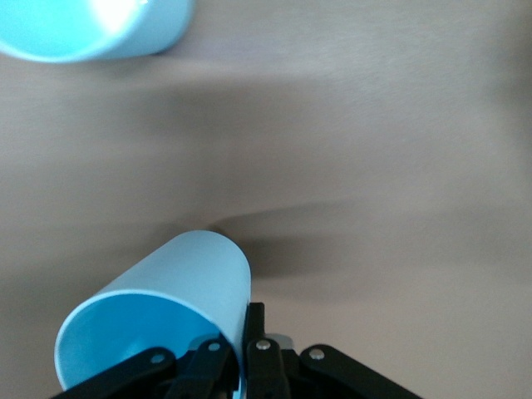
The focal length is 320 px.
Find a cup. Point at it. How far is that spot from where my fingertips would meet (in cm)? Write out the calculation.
Where the fingertips would meet: at (246, 317), depth ≈ 16.4 cm
Cup: at (187, 293), depth ≈ 12.5 cm
Forward = object depth - fingertip depth = 12.5 - 16.4 = -3.9 cm
Right of the fingertips ≈ -2.1 cm
Down from the fingertips ≈ -2.4 cm
Total distance = sqrt(forward^2 + right^2 + down^2) = sqrt((-3.9)^2 + (-2.1)^2 + (-2.4)^2) = 5.0 cm
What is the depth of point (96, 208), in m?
0.213
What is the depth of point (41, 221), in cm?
21.7
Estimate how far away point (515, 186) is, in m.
0.199
